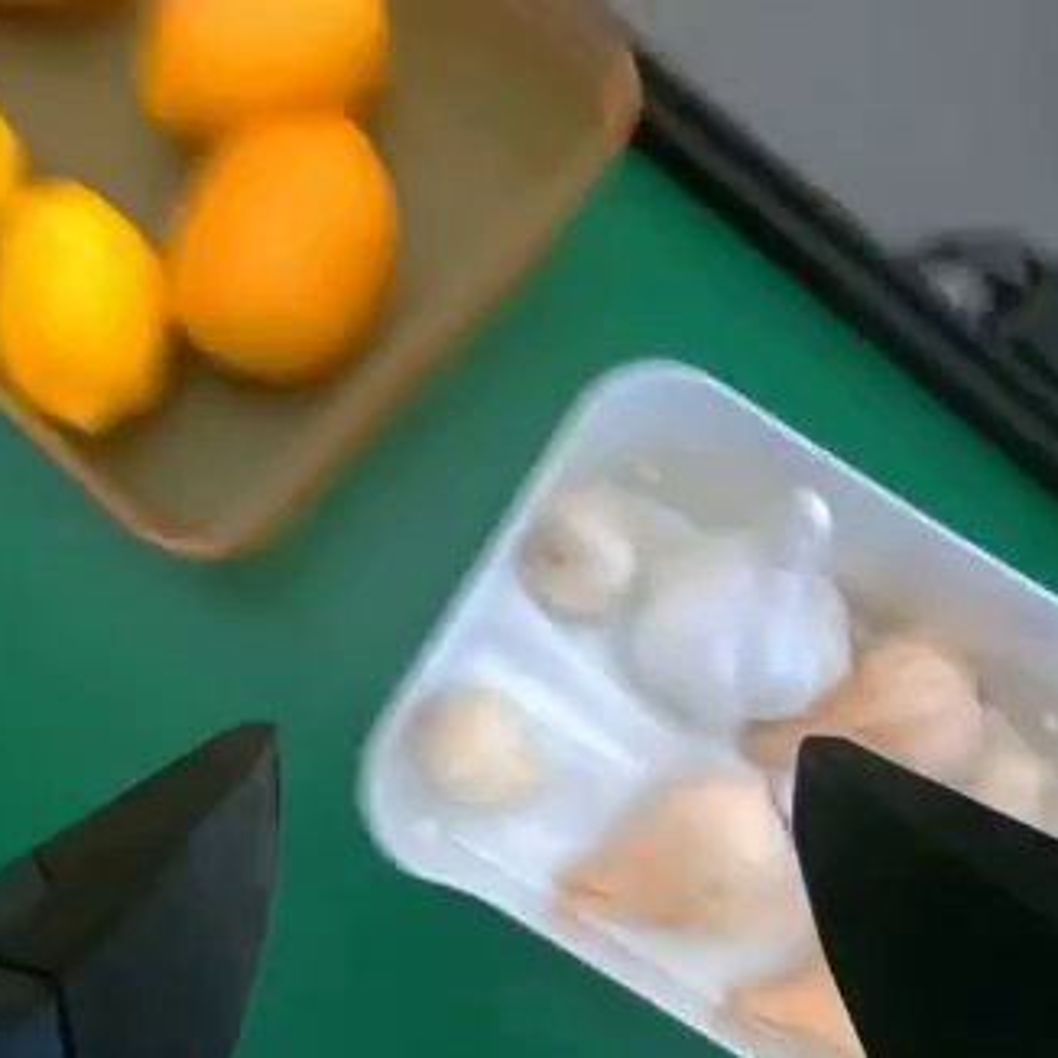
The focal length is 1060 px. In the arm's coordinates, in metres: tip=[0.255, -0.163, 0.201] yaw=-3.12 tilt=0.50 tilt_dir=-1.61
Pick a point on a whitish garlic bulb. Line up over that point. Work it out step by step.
Whitish garlic bulb: at (472, 741)
Going straight down, the gripper lands at: (466, 752)
Gap right in the image ≈ 0.001 m
Gap up in the image ≈ 0.003 m
Image right, in the arm's axes = (cos(yaw), sin(yaw)) = (cos(-3.12), sin(-3.12)) = (-1.000, -0.022)
Image up, in the arm's axes = (-sin(yaw), cos(yaw)) = (0.022, -1.000)
Move = gap right × image right + gap up × image up = 0.001 × (-1.000, -0.022) + 0.003 × (0.022, -1.000) = (-0.001, -0.003) m
New position = tip + move = (0.255, -0.163) + (-0.001, -0.003) = (0.254, -0.166) m
Distance to move = √((-0.001)² + (-0.003)²) = 0.003 m
Lined up to begin with (within 0.02 m)? 0.003 < 0.02, so yes
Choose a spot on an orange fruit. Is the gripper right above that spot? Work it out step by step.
Orange fruit: at (287, 228)
Going straight down, the gripper lands at: (466, 752)
Gap right in the image ≈ -0.049 m
Gap up in the image ≈ 0.138 m
Image right, in the arm's axes = (cos(yaw), sin(yaw)) = (cos(-3.12), sin(-3.12)) = (-1.000, -0.022)
Image up, in the arm's axes = (-sin(yaw), cos(yaw)) = (0.022, -1.000)
Move = gap right × image right + gap up × image up = -0.049 × (-1.000, -0.022) + 0.138 × (0.022, -1.000) = (0.052, -0.137) m
New position = tip + move = (0.255, -0.163) + (0.052, -0.137) = (0.307, -0.300) m
Distance to move = √(0.052² + (-0.137)²) = 0.147 m
Lined up (within 0.02 m)? 0.147 ≥ 0.02, so no
